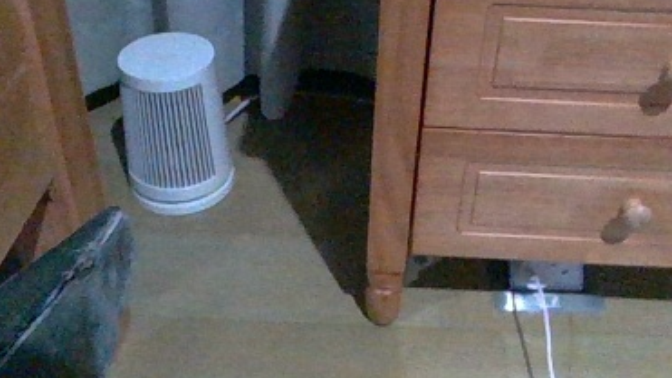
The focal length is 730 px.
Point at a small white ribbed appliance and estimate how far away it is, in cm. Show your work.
Position in the image: (176, 122)
Edges: (171, 33), (189, 213)
Size in the image = sqrt((189 - 171)**2 + (213 - 33)**2) = 181 px
Real size ~ 21.9 cm
Distance = focal length * real size / size in the image = 730 * 21.9 / 181 = 88.3 cm
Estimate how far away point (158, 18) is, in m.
0.93
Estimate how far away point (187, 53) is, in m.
0.85
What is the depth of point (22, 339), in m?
0.07
